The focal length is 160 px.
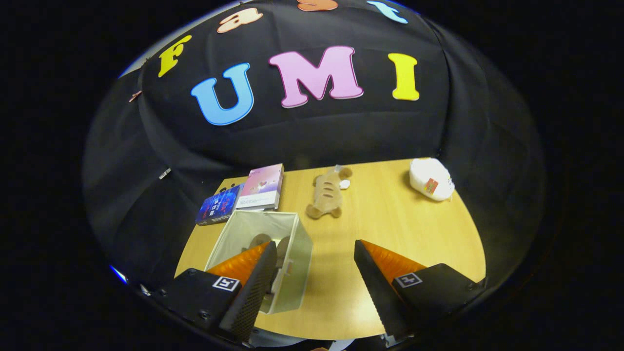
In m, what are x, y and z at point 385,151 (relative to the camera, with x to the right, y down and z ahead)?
(0.358, -0.182, 0.768)

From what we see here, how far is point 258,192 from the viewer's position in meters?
0.555

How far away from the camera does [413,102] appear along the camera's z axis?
1.926 ft

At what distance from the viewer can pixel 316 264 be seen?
39.1 cm

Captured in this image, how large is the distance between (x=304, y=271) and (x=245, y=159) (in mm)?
715

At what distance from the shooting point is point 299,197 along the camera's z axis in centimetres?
63.6

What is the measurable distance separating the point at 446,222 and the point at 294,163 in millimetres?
741

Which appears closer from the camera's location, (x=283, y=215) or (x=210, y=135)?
(x=283, y=215)

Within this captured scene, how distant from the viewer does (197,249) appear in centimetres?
47.2

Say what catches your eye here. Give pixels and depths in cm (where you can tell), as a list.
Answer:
- brownish shoe [261, 240]
- pale fabric storage box [297, 253]: 31.6 cm
- light wood table [380, 229]: 44.1 cm

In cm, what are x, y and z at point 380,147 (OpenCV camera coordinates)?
(32.4, -20.0, 75.2)

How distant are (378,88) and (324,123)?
0.314 meters

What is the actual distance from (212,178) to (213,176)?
0.77 inches

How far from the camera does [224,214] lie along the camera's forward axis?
0.535m

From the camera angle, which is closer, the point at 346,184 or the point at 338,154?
the point at 346,184

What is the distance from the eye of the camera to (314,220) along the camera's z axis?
52.3 cm

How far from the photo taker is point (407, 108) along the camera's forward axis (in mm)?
614

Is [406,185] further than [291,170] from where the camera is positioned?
No
